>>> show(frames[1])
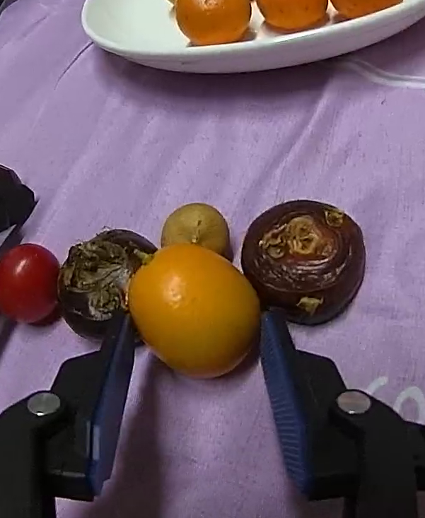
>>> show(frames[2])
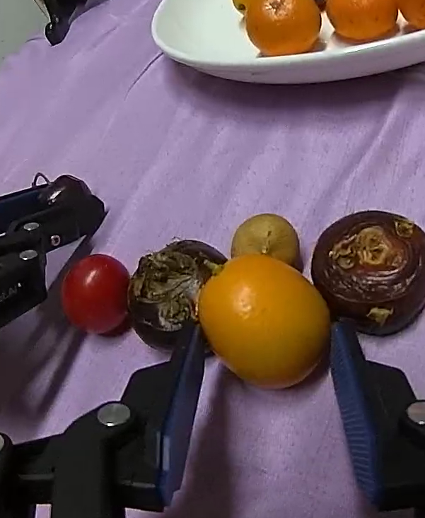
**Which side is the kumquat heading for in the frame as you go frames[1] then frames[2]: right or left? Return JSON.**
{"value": "right"}

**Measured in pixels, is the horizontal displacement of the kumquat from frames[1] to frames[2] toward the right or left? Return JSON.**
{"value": "right"}

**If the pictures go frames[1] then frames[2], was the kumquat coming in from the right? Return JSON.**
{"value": "no"}

